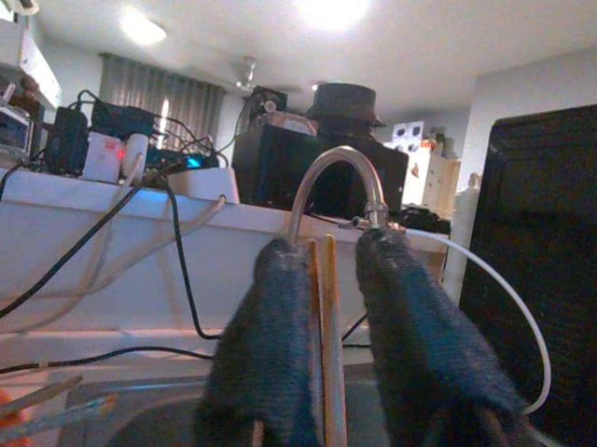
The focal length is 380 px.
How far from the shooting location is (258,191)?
639mm

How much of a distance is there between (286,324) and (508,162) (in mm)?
597

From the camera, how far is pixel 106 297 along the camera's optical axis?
1.550 ft

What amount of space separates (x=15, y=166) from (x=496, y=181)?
2.081 ft

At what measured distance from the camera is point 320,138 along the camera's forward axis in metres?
0.704

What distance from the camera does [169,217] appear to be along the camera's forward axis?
0.477m

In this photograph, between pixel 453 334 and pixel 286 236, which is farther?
pixel 286 236

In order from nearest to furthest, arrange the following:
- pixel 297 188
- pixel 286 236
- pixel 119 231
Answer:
pixel 119 231 → pixel 286 236 → pixel 297 188

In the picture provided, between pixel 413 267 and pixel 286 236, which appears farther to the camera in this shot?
pixel 286 236

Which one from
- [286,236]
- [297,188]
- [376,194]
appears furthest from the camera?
[297,188]

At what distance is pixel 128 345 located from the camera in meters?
0.492

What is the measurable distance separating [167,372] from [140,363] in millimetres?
38

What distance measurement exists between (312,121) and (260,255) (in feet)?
2.161

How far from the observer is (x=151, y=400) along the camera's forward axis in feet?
1.388

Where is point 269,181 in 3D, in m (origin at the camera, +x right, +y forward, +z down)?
(-0.055, 0.646, -0.078)

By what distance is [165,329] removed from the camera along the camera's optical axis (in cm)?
51.4

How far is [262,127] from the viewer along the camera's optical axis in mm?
649

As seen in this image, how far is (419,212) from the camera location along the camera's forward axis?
0.767 metres

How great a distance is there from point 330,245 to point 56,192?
17.07 inches

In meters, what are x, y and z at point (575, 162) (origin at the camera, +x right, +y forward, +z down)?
(0.355, 0.483, -0.084)

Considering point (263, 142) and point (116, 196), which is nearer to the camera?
point (116, 196)

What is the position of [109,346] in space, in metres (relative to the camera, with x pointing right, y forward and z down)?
(-0.245, 0.482, 0.154)

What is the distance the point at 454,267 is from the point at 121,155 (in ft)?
1.755
